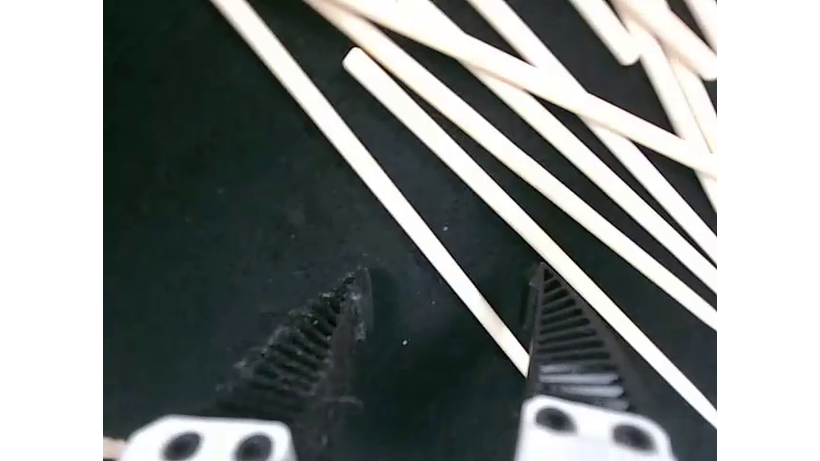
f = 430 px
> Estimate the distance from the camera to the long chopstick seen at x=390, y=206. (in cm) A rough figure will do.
~13 cm
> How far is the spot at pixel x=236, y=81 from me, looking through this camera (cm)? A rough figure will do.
~11 cm
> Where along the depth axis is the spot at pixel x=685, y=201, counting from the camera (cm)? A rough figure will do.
~14 cm
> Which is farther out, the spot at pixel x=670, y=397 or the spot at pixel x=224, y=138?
the spot at pixel x=670, y=397
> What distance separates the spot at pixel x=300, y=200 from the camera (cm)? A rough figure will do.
~12 cm
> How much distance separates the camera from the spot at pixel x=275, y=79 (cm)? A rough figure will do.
~11 cm
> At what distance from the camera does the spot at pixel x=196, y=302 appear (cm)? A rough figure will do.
~12 cm
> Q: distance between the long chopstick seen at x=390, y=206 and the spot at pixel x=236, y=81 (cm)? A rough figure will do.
~5 cm
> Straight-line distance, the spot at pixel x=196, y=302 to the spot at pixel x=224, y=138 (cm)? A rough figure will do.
~5 cm
